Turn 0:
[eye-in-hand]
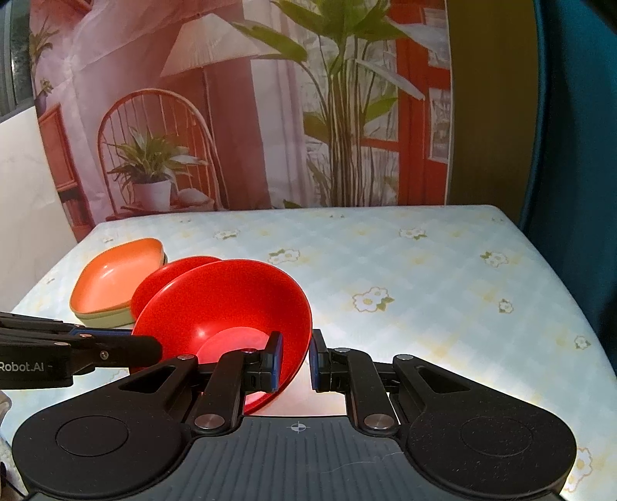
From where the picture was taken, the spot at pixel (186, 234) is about 506 mm away.
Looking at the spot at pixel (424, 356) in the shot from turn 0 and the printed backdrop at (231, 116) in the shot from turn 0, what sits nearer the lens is the spot at pixel (424, 356) in the shot from turn 0.
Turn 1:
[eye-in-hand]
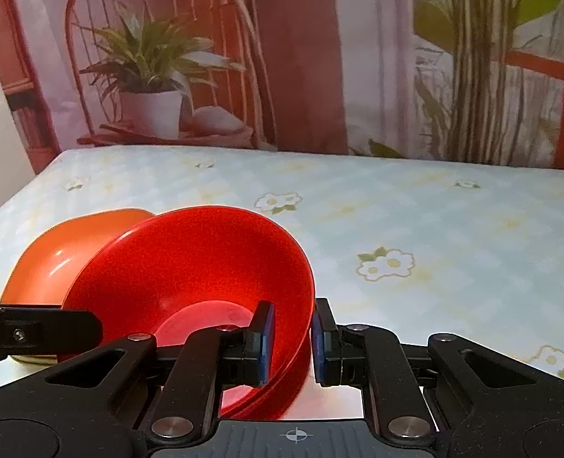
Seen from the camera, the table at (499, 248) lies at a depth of 300 mm.
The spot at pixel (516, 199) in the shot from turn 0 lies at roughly 526 mm from the camera.
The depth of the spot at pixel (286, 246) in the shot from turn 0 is 431 mm.
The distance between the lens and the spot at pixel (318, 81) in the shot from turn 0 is 461 mm.
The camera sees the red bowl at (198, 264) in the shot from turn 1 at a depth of 195 mm.
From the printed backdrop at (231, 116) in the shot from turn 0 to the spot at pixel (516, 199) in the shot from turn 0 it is 685 mm.
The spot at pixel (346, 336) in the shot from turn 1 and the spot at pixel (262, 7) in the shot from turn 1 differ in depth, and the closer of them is the spot at pixel (346, 336) in the shot from turn 1.
